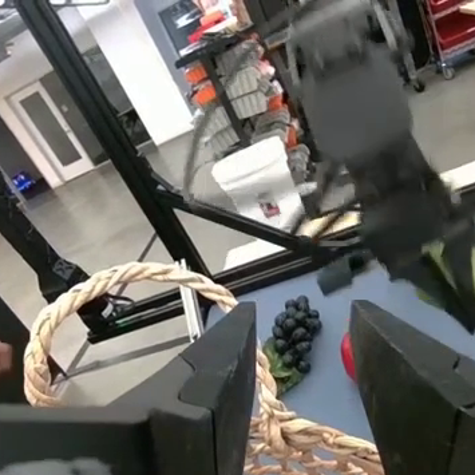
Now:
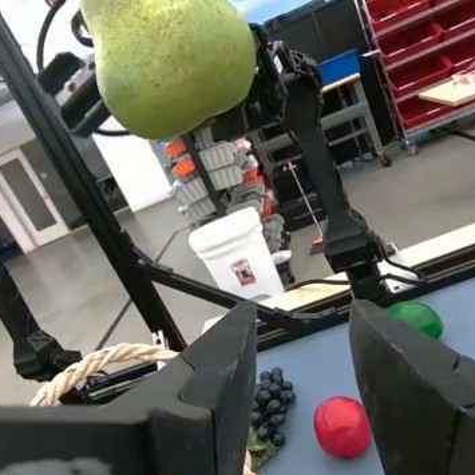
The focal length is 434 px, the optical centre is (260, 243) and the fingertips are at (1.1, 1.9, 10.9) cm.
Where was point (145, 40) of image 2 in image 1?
out of view
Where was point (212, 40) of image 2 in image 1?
out of view
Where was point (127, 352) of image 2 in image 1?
[138, 272]
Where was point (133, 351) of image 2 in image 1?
[144, 270]
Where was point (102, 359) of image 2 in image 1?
[110, 278]
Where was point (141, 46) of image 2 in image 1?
out of view
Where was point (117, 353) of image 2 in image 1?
[126, 273]
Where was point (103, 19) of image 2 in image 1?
out of view
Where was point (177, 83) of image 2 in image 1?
out of view
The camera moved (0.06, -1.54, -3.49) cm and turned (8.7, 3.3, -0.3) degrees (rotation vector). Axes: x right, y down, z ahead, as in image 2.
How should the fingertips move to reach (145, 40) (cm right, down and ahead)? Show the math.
In image 1: out of view, so can't triangulate
Estimated depth ~ 18.8 cm
Right of the camera = (x - centre x) * depth / focal length = (145 - 260) * 18.8 / 434 = -5.0 cm
Down from the camera = (y - centre y) * depth / focal length = (40 - 243) * 18.8 / 434 = -8.8 cm
From the fingertips = (right, down, depth) - fingertips = (-5.0, -8.8, 18.8) - (1.1, 1.9, 10.9) = (-6.1, -10.7, 7.9) cm
Would closing now pinch that exact spot? no
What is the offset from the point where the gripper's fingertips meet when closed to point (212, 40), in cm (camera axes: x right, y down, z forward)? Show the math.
In image 1: out of view, so can't triangulate
Estimated depth ~ 19.1 cm
Right of the camera = (x - centre x) * depth / focal length = (212 - 260) * 19.1 / 434 = -2.1 cm
Down from the camera = (y - centre y) * depth / focal length = (40 - 243) * 19.1 / 434 = -8.9 cm
From the fingertips = (right, down, depth) - fingertips = (-2.1, -8.9, 19.1) - (1.1, 1.9, 10.9) = (-3.2, -10.8, 8.2) cm
Would closing now pinch that exact spot? no
